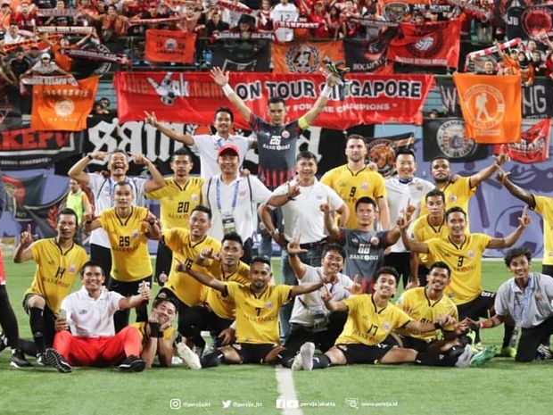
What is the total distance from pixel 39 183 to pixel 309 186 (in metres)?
12.2

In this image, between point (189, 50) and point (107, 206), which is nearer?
point (107, 206)

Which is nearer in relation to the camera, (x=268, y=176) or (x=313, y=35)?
(x=268, y=176)

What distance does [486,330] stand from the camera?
1318 cm

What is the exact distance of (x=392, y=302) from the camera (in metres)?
15.1

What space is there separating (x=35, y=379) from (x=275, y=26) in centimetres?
1505

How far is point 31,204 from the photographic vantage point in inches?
901

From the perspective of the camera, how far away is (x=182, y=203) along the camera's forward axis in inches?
487

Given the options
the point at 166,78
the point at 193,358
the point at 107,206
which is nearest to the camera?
the point at 193,358

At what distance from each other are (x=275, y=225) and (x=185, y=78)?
10350 millimetres

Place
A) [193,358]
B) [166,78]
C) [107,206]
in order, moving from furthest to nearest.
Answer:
[166,78] → [107,206] → [193,358]

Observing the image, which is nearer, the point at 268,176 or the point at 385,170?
the point at 268,176

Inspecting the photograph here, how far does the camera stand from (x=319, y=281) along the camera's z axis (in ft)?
35.3

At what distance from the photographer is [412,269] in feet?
39.2

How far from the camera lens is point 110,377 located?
9.48 meters

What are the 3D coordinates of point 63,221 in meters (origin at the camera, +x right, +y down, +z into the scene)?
(-1.95, 0.13, 10.69)

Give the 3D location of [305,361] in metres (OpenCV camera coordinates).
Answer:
(0.25, 1.32, 9.91)

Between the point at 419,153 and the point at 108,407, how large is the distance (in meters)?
15.4

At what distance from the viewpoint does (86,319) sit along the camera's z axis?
33.6 ft

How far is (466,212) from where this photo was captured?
39.8 ft

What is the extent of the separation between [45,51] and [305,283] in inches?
531

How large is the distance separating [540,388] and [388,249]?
331 cm

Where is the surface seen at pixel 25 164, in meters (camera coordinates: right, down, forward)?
(-4.95, -0.84, 22.97)
